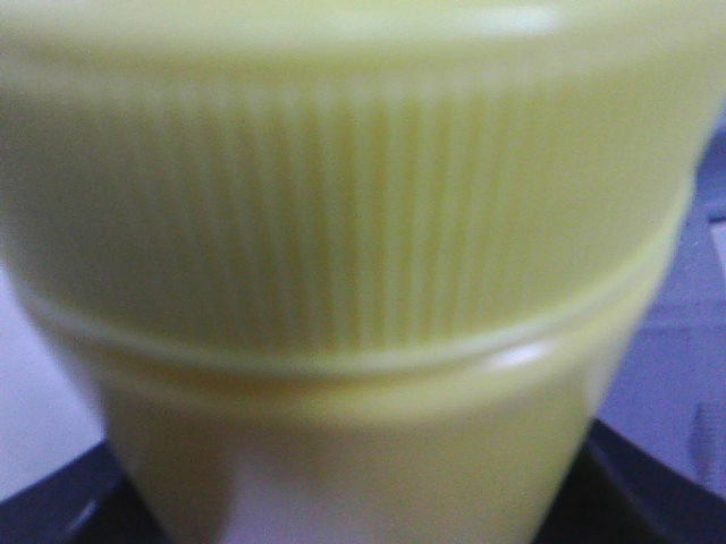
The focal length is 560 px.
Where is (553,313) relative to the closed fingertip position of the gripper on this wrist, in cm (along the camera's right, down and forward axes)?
(4.0, -2.0, 0.8)

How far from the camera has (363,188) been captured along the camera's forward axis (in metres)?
0.075

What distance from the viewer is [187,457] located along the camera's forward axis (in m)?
0.075

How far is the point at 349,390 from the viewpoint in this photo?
80 millimetres

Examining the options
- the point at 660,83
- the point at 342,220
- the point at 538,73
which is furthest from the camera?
the point at 660,83

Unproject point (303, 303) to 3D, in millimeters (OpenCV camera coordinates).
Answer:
(-8, 6, 76)

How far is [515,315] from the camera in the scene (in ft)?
0.358

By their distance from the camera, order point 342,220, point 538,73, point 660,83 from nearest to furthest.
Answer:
point 342,220 → point 538,73 → point 660,83

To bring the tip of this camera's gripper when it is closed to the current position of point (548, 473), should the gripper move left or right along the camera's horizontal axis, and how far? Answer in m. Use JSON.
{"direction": "right", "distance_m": 0.024}

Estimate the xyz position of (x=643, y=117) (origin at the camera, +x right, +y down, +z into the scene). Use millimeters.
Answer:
(67, -33, 133)

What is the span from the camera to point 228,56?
0.270 ft

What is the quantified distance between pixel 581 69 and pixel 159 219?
8.1cm

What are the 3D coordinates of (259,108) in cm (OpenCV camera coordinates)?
(-1.4, -2.1, 7.7)

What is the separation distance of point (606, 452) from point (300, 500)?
0.039 m

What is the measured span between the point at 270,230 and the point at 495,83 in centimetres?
4.4

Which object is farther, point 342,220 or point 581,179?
point 581,179

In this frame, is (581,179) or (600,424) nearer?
(600,424)

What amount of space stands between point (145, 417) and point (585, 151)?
8.9 cm

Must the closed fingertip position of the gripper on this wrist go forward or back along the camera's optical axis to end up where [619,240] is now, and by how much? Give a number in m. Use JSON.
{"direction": "forward", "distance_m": 0.035}

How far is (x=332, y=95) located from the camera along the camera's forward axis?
3.08 inches

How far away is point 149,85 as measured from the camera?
3.20 inches

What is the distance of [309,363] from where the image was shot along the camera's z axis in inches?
3.12

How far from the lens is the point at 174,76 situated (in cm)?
8.2

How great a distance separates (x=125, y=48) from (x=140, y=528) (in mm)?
68

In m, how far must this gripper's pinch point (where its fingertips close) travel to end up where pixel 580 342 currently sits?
0.058

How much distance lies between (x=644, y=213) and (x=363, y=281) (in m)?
0.122

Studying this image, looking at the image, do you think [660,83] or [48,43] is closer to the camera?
[48,43]
